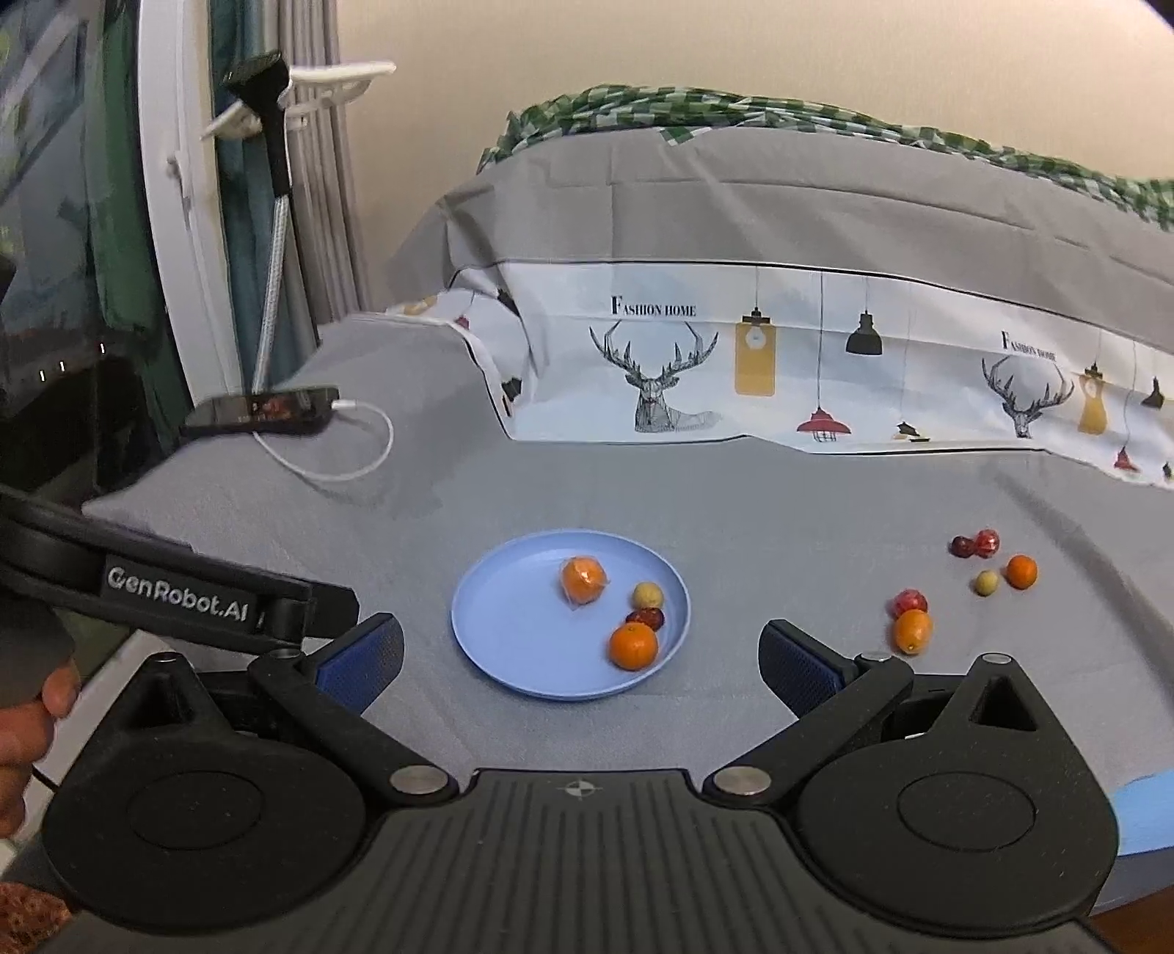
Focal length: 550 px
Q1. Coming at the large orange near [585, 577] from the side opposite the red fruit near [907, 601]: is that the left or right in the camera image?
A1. left

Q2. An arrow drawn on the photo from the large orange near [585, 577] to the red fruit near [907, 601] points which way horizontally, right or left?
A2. right

